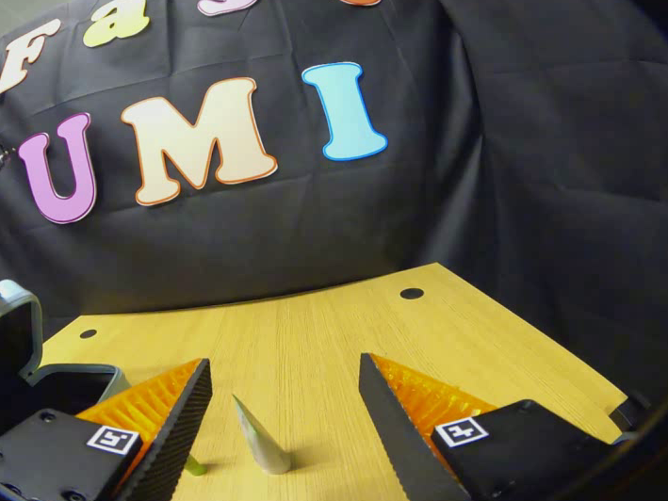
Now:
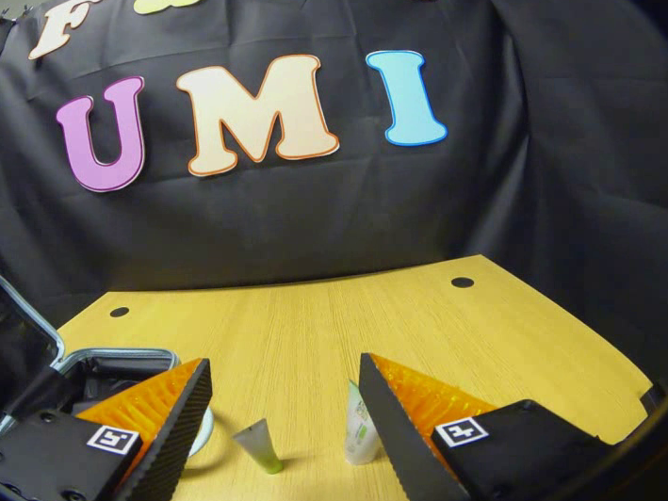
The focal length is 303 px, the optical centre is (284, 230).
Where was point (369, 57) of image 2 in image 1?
[305, 73]
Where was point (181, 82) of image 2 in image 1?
[125, 115]
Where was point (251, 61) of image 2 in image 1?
[190, 88]
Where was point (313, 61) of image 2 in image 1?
[249, 84]
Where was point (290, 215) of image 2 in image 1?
[235, 237]
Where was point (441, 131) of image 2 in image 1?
[381, 142]
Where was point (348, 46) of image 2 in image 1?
[284, 64]
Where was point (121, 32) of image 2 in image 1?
[71, 67]
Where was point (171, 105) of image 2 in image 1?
[118, 138]
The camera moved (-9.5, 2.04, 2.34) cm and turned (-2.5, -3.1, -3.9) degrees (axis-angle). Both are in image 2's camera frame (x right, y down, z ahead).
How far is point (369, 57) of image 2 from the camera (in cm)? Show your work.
In image 1: (305, 73)
Lens distortion: too large to triangulate
Depth by eye ≈ 62.3 cm
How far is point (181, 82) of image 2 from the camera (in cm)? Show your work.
In image 1: (125, 115)
Lens distortion: too large to triangulate
Depth by eye ≈ 64.1 cm
